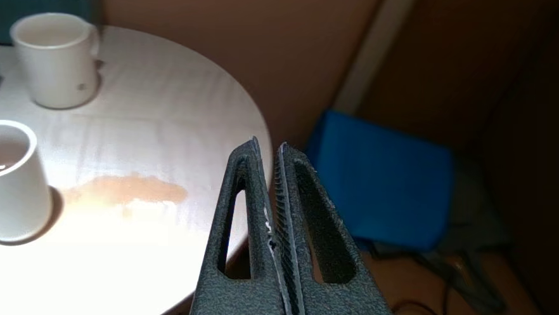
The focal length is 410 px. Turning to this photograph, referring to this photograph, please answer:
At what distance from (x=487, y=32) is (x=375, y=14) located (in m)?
0.195

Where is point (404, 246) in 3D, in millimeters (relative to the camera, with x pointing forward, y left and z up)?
(793, -236, -171)

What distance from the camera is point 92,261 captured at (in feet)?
1.226

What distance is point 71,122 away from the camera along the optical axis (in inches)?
20.26

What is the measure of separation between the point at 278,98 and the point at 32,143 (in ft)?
2.019

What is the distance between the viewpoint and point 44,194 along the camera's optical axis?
1.197ft

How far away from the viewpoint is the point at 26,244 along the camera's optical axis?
1.223 feet

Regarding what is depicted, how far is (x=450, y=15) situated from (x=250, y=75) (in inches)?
14.97

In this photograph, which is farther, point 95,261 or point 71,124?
point 71,124

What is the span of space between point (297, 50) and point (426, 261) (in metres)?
0.479

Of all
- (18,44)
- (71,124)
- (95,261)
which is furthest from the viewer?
(71,124)

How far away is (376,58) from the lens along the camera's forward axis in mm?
836

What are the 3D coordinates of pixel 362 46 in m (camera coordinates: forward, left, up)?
(0.822, -0.159, 0.218)

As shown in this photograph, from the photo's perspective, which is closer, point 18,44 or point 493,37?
point 18,44

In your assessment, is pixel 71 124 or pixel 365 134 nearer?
pixel 71 124

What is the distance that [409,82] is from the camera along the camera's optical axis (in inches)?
32.66

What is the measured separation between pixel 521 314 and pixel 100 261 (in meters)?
0.751

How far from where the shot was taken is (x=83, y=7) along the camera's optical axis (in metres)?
0.590

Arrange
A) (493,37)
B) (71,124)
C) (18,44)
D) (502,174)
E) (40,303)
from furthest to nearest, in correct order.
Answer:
(502,174), (493,37), (71,124), (18,44), (40,303)

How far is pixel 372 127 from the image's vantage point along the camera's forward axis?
860mm

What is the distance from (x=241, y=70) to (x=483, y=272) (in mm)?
619

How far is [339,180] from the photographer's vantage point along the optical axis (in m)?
0.794

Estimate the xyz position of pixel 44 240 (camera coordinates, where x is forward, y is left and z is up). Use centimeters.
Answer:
(38.1, 23.6, -8.3)
